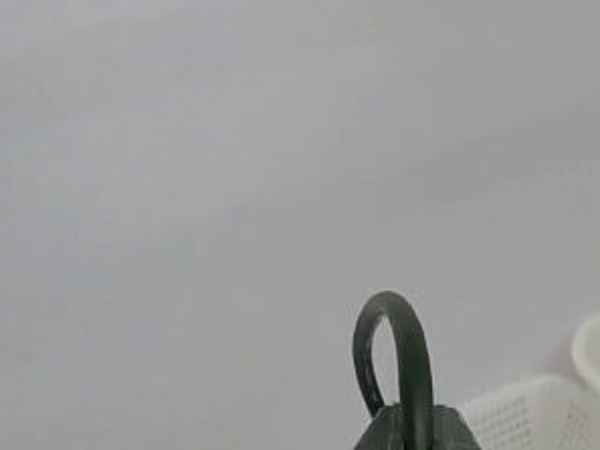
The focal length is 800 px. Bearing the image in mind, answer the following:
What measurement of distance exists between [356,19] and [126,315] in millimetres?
288

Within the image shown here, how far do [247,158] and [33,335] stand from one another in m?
0.207

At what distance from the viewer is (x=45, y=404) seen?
0.643 metres

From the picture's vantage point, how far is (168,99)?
595 mm

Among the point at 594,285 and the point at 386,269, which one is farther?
the point at 594,285

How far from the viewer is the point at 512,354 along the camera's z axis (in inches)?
32.91

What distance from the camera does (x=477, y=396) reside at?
83.9 centimetres

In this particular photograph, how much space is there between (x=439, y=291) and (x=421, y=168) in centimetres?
13.3

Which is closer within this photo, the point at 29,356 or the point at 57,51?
the point at 57,51

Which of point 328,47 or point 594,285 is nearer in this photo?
point 328,47

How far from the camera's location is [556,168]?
2.489 ft

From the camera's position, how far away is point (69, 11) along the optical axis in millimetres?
551

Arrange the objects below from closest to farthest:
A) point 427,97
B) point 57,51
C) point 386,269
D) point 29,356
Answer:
point 57,51
point 29,356
point 427,97
point 386,269

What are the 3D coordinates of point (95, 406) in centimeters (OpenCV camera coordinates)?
(-16.4, 14.8, 66.0)

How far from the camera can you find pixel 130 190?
0.607 meters

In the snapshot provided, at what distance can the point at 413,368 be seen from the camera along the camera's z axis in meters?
0.129

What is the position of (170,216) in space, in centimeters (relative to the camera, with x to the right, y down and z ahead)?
(-9.5, -0.4, 62.6)

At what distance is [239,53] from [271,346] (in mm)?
252

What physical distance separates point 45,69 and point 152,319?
0.665 ft

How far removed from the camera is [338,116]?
2.127ft

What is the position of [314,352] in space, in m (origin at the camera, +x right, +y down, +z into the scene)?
(0.013, 0.117, 0.727)

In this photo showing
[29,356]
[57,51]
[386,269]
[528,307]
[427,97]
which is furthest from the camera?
[528,307]

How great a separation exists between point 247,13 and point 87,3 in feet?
0.346
